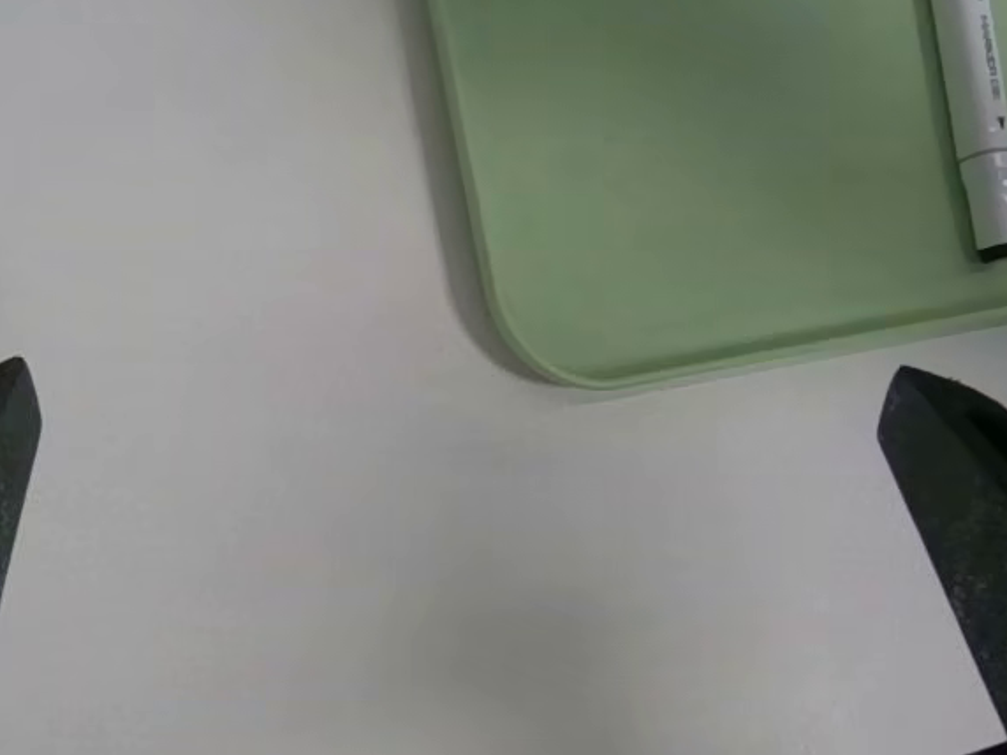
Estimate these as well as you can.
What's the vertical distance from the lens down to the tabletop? The camera is at 306 mm.
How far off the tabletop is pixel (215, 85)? It's 0 mm up.
